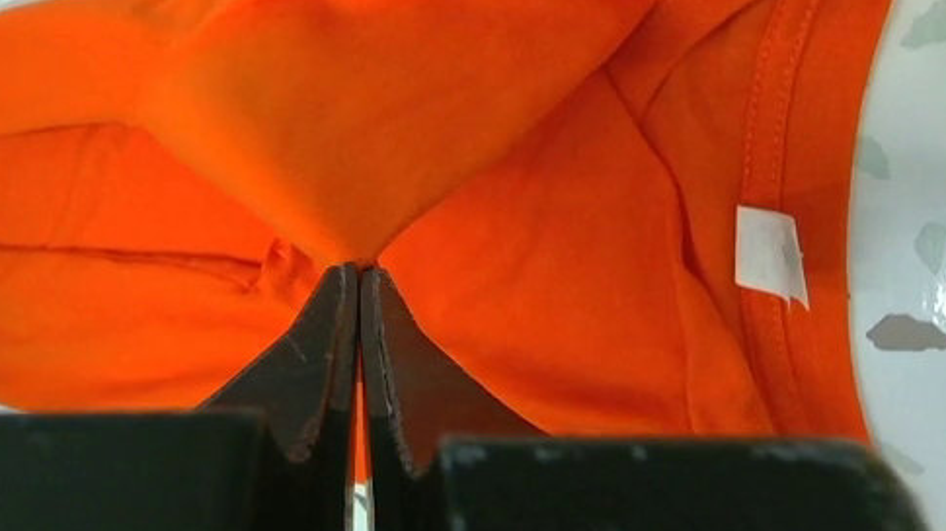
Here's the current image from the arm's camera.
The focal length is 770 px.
(1) If you cut the picture in two and binned the half without the small white tag at (769,252), which half, right or left, did you bin?
Solution: Left.
(2) Which border of the image, left or right, is farther from the small white tag at (769,252)?
Solution: Left.
